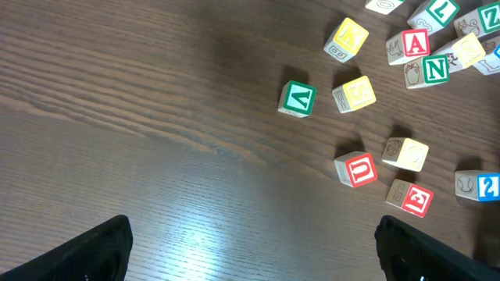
Relative to the gripper's current aim, how far over and up or down is the yellow block seen at (349, 37) in centimeters? Roughly is fine.
=> 10cm right, 5cm up
I'd like the distance from the camera to the yellow block seen at (349, 37). I need it in centimeters. Roughly is fine.
=> 27cm
left or right of the jaws: the pale block seen at (298, 97)
=> right
What's the approach distance from the fingertips to the pale block seen at (298, 97) in centimeters? Roughly is fine.
=> 19cm
